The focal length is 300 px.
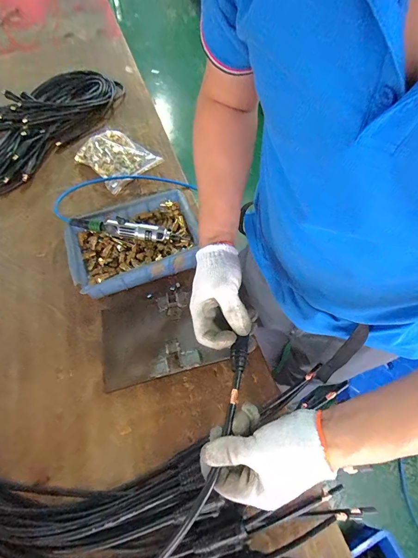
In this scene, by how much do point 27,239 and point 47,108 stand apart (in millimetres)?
548

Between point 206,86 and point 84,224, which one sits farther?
point 84,224

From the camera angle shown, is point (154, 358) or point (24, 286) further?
point (24, 286)

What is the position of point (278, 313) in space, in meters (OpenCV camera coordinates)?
(0.144, 0.072, 0.635)

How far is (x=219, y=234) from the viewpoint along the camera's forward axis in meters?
0.431

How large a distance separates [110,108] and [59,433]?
107.1 centimetres

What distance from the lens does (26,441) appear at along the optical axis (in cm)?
57.2

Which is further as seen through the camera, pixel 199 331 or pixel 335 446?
pixel 199 331

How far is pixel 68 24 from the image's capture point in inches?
59.86

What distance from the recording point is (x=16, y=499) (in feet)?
1.697

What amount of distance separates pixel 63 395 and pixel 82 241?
13.88 inches

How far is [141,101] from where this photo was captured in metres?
1.121

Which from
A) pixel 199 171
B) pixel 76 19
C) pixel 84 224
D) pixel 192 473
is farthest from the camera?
pixel 76 19

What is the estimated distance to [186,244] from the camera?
2.398 ft

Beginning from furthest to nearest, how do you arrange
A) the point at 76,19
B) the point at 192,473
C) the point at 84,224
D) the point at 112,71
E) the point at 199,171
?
the point at 76,19
the point at 112,71
the point at 84,224
the point at 192,473
the point at 199,171

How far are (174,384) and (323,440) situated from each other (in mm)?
373

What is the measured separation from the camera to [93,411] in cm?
59.7

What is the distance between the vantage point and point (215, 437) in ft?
1.189

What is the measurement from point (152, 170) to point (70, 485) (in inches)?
31.85

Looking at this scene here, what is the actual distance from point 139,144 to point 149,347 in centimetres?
69.5

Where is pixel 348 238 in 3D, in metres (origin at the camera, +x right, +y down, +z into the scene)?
(0.141, -0.040, 0.307)

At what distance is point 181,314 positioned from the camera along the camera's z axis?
2.245ft

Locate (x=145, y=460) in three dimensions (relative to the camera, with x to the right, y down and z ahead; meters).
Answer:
(-0.113, 0.325, 0.545)
